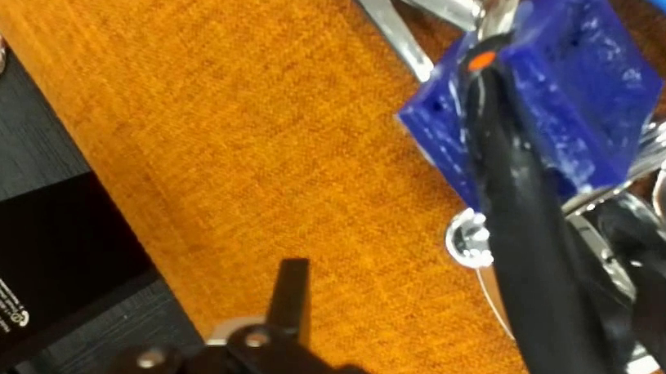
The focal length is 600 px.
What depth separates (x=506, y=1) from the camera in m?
0.148

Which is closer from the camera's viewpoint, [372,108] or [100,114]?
[372,108]

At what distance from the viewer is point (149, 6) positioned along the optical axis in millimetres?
237

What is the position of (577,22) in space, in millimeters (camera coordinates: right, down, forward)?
(59, -40, 143)

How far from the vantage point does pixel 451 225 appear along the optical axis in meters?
0.200

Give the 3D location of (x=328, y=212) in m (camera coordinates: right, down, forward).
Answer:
(-0.001, 0.010, 0.229)

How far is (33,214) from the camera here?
343 mm

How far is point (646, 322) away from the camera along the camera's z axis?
14.9cm

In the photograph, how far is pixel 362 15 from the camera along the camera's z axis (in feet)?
0.654

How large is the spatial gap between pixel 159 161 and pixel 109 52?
0.049 metres

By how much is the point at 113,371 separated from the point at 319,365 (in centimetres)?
3.6

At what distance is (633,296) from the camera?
0.569ft

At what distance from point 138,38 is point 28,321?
0.161 m

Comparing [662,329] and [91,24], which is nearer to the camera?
[662,329]

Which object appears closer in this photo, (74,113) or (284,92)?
(284,92)

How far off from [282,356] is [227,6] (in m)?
0.151

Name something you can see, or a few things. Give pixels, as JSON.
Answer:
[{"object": "black-handled metal utensil", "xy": [528, 238]}, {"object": "blue block", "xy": [580, 84]}]

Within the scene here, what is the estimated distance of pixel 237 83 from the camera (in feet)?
0.750
